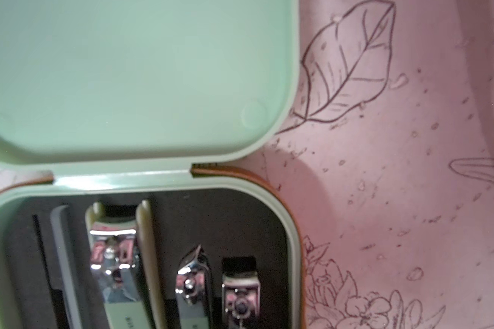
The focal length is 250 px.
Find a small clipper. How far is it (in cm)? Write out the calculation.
Position in the image: (193, 274)
Edge pixels: (178, 312), (210, 311)
Apparent size = sqrt((210 - 178)^2 + (312 - 311)^2) = 32 px
True size: about 1.1 cm
Distance from the camera = focal length * true size / apparent size = 250 * 1.1 / 32 = 8.6 cm
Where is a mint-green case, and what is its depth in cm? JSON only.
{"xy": [110, 80], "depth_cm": 8.3}
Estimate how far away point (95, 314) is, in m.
0.091
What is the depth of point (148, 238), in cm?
8.3
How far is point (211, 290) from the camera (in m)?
0.091
